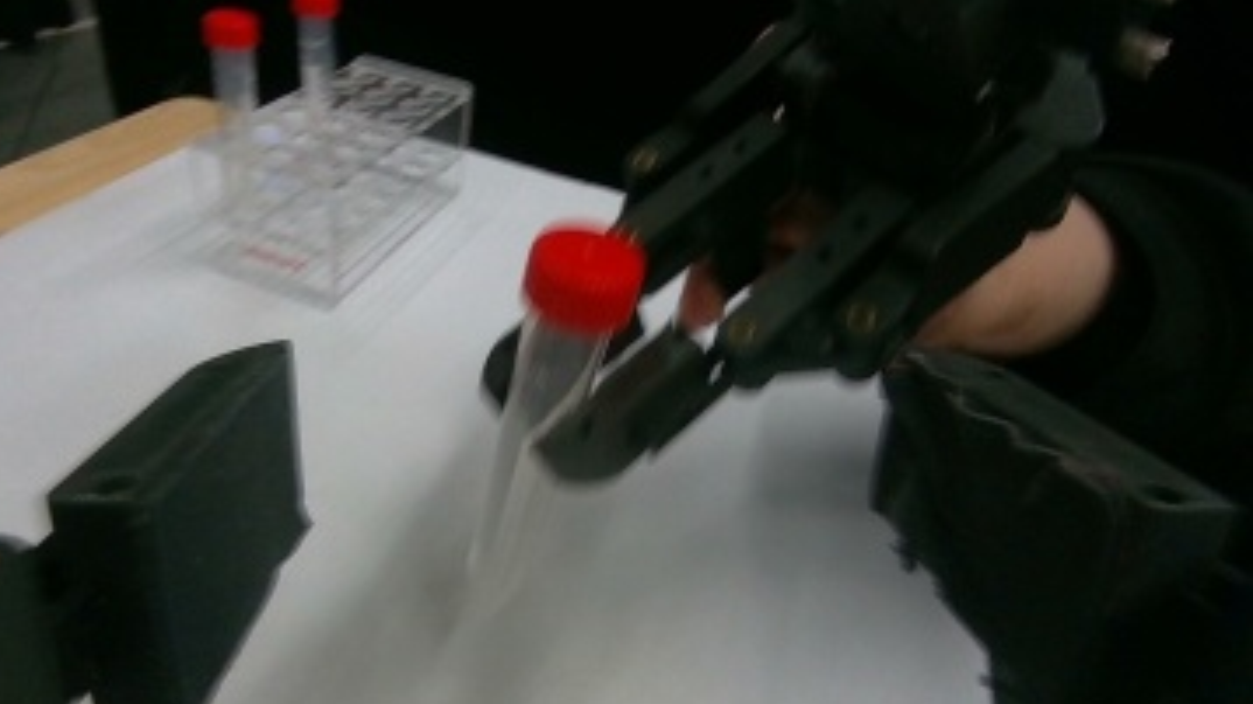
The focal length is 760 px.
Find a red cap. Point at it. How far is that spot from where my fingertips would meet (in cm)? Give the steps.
Where the fingertips would meet: pixel (583, 413), depth: about 11.4 cm
Red cap: pixel (586, 264), depth: about 13.4 cm
Ahead = object depth - fingertip depth = 13.4 - 11.4 = 2.0 cm
Right of the fingertips: about 0.2 cm
Down from the fingertips: about -2.5 cm
Straight-line distance = sqrt(ahead^2 + right^2 + down^2) = sqrt(2.0^2 + 0.2^2 + (-2.5)^2) = 3.2 cm
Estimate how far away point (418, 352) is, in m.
0.376
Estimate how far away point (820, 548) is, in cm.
30.7
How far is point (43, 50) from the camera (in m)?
2.181
